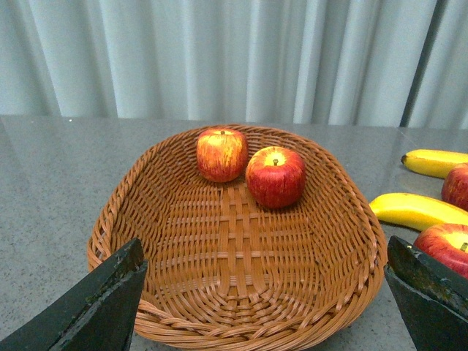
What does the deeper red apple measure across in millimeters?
69
